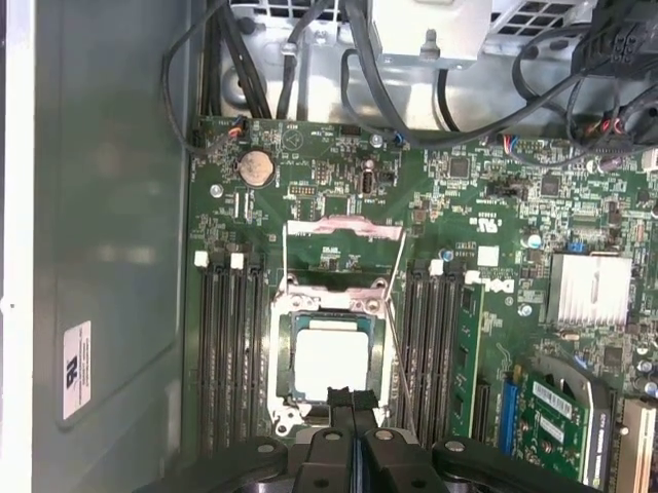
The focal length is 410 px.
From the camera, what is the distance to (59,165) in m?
0.122

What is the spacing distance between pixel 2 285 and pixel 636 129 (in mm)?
332

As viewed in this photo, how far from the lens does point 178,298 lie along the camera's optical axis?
0.244 meters

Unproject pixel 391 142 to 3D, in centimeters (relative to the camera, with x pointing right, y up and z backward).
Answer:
(3.8, 6.7, -24.9)

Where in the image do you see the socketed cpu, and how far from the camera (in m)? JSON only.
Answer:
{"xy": [330, 357], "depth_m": 0.248}

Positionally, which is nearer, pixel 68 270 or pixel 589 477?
pixel 68 270

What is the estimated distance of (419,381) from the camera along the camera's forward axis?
0.257 metres

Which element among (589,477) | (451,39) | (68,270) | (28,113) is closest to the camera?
(28,113)

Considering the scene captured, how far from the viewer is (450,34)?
0.541 feet

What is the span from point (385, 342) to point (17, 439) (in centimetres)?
19.2

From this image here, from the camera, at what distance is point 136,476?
7.91 inches

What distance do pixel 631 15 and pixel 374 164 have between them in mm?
130

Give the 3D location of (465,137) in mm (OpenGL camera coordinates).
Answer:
(81, 68, -241)

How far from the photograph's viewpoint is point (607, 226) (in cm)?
25.7

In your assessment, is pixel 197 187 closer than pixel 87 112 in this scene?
No

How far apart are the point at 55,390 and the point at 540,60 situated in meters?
0.314

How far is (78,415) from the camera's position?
0.469 ft

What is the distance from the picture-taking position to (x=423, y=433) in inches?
10.24
